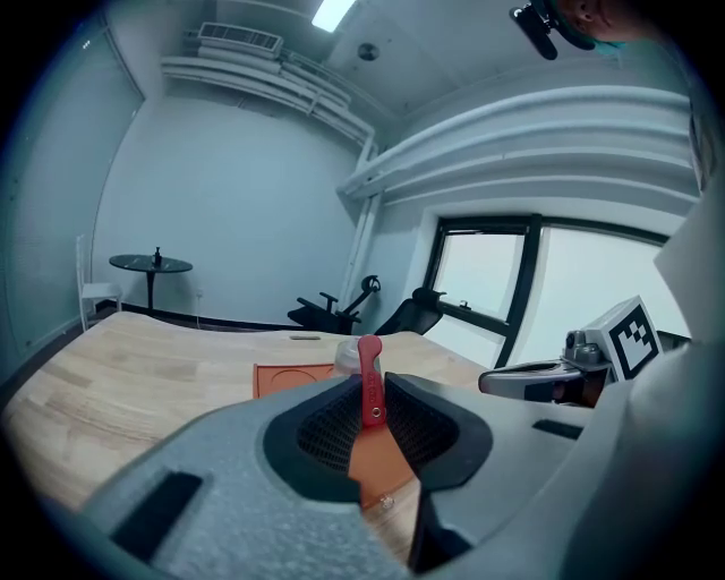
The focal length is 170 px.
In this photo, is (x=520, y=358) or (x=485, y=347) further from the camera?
(x=485, y=347)

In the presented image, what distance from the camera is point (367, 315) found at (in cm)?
192.4

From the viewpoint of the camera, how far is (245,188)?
1433mm

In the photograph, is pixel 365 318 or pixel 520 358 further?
pixel 365 318

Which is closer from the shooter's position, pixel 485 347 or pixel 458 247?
pixel 485 347

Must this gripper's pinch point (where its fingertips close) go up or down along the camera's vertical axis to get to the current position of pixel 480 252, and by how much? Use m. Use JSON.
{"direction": "up", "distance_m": 0.386}

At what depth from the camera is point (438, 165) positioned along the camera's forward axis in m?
1.10

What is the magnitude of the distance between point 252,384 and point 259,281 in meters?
1.78

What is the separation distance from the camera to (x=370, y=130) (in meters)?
1.57

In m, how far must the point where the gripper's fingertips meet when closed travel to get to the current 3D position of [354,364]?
0.18

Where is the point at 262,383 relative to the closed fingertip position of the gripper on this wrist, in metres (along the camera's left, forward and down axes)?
(0.176, 0.123, 0.098)

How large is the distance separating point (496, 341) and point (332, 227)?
2.11m

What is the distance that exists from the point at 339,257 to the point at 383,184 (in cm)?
106.4

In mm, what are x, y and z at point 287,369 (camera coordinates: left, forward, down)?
(149, 291, 151)

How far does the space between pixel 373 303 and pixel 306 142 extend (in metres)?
2.12

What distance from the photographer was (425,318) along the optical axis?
3.861 feet

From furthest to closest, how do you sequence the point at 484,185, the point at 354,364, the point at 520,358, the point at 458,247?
the point at 458,247 > the point at 484,185 > the point at 520,358 > the point at 354,364

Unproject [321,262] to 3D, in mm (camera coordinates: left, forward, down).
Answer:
(566, 2115, -356)

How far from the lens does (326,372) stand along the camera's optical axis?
1.056 ft

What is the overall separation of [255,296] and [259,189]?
1.19 m

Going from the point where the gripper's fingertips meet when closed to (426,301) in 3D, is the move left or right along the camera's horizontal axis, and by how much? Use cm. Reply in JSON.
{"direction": "right", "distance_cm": 46.0}

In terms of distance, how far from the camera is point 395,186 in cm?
167.6

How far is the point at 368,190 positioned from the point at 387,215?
1.193 ft

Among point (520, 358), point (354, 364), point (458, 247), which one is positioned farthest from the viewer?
point (458, 247)

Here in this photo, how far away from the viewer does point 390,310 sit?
1.66 meters

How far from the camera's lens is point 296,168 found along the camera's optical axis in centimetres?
166.6

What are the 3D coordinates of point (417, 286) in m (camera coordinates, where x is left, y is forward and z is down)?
(-0.503, 1.631, -0.041)
